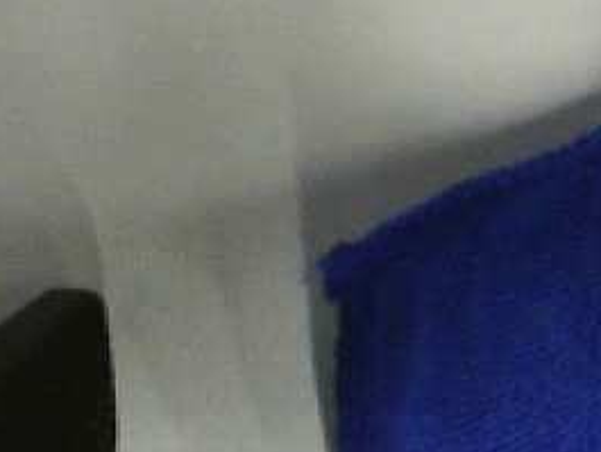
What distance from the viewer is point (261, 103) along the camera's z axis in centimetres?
13.4

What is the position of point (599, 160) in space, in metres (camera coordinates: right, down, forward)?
(0.038, -0.008, 0.141)

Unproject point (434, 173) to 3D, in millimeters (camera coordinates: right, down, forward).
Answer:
(17, -6, 141)

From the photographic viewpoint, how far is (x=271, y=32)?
0.434 ft

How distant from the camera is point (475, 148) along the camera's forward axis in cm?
14.2

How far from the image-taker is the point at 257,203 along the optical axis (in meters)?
0.14

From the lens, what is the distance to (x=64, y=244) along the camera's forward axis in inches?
5.26

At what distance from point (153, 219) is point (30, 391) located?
0.03 meters

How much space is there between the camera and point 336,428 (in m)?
0.15

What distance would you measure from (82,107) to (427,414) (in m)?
0.06

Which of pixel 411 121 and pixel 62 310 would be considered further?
pixel 411 121

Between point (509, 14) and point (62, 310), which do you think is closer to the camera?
point (62, 310)

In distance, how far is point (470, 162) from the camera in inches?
5.59

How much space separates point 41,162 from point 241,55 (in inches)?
0.98

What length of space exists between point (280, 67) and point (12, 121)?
0.03 meters

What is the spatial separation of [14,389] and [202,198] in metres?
0.04

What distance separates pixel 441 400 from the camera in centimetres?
14.6

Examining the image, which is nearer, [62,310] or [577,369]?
[62,310]

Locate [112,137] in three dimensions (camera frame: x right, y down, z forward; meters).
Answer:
(-0.021, -0.010, 0.132)

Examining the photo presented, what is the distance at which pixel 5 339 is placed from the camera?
0.360 ft

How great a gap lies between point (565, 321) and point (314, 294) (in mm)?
34
